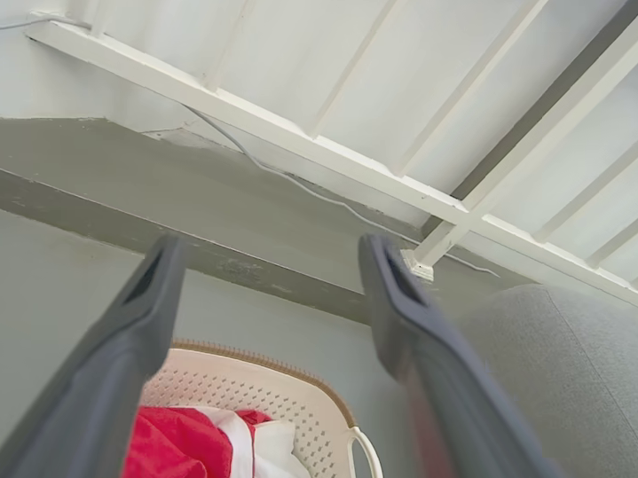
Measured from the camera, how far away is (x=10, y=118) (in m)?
0.632

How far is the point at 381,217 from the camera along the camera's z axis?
3.619 ft

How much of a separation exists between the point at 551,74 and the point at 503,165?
0.318 m

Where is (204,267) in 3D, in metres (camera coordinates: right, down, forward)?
(-0.195, 0.048, 0.725)

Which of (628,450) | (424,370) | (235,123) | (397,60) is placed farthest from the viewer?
(397,60)

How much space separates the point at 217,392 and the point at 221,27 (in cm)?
68.3

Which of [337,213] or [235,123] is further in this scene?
[337,213]

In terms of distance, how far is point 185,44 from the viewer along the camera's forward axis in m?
0.792

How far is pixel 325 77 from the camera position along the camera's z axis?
94.7cm

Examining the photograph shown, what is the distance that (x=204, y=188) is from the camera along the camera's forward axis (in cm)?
79.6

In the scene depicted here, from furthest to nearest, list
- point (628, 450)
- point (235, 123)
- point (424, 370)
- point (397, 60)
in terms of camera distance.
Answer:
1. point (397, 60)
2. point (235, 123)
3. point (628, 450)
4. point (424, 370)

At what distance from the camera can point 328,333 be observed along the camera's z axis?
0.807m

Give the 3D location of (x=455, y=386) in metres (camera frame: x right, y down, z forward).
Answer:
(0.019, 0.021, 0.066)

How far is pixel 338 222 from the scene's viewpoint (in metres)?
0.973

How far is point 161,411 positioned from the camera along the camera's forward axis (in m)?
0.463

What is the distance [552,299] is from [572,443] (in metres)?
0.201

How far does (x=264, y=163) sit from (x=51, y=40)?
0.520m

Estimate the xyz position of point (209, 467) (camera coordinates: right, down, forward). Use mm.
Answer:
(-115, 242, 452)

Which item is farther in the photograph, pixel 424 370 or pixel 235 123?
pixel 235 123

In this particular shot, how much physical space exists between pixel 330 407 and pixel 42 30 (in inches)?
25.31

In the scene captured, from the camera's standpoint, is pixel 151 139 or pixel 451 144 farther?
pixel 451 144

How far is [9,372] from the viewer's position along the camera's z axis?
1.494 feet

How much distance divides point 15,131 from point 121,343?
73.1 cm
